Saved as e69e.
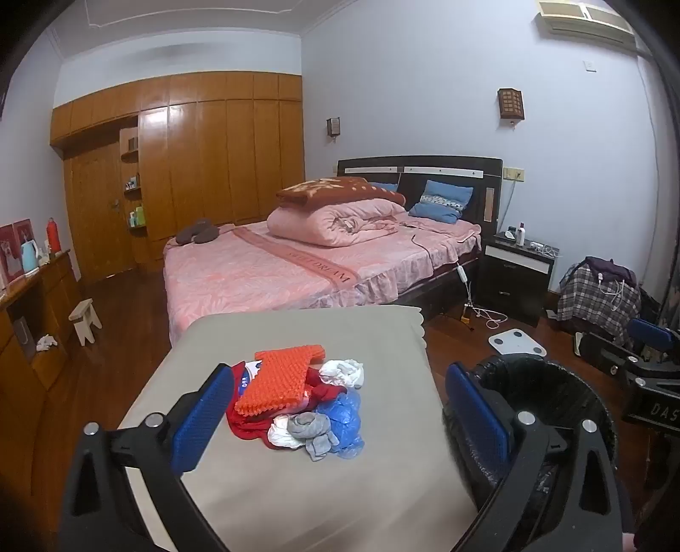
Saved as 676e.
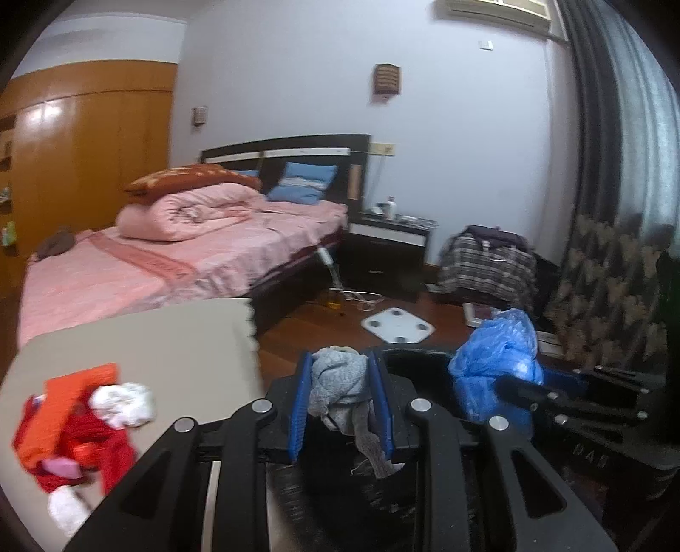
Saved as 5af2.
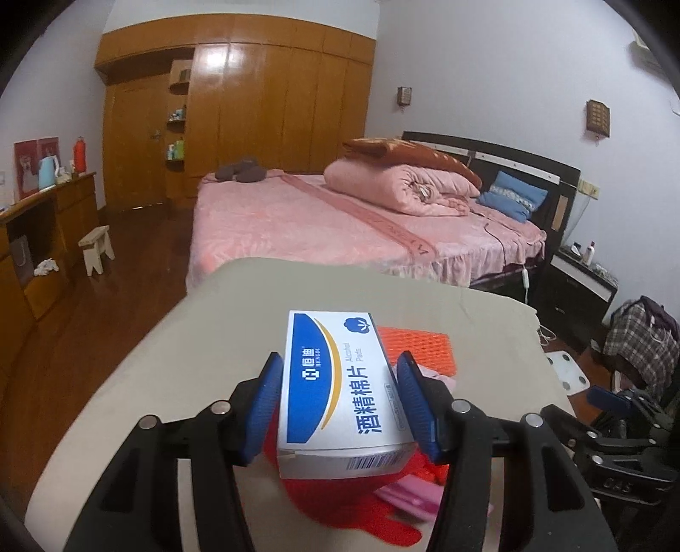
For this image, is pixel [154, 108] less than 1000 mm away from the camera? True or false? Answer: False
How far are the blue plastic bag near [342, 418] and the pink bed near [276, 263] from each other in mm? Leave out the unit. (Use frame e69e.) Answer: 951
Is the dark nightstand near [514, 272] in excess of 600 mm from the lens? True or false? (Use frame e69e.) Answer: True
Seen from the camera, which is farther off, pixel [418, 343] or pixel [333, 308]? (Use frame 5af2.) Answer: pixel [333, 308]
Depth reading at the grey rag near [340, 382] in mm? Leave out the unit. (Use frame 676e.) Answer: 119
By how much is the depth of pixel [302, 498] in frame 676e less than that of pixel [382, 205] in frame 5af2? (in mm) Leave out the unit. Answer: 986
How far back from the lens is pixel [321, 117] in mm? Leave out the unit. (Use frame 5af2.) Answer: 2758
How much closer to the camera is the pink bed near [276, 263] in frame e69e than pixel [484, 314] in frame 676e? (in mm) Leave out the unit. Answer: 195
